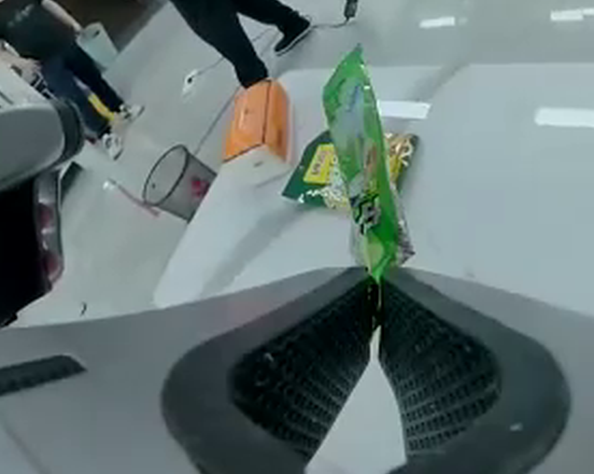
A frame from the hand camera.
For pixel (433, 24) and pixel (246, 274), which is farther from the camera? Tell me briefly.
Pixel (433, 24) is further away.
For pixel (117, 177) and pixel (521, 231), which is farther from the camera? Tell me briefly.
Pixel (117, 177) is further away.
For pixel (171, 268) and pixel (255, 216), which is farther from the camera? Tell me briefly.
Pixel (171, 268) is further away.
